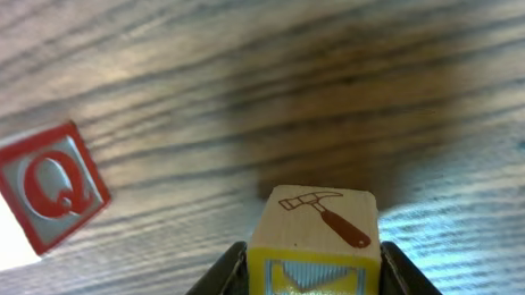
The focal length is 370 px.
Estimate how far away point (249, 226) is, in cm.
11.5
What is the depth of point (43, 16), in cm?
10.2
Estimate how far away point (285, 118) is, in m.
0.103
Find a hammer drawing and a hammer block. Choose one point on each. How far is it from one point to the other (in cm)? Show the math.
Hammer drawing: pixel (352, 235), depth ≈ 8.7 cm
Hammer block: pixel (314, 255), depth ≈ 8.1 cm
Gap in the image plane ≈ 1.0 cm
Depth gap = 8.7 - 8.1 = 0.6 cm
Distance = √(gap in the image plane² + depth gap²) = √(1.0² + 0.6²) = 1.2 cm
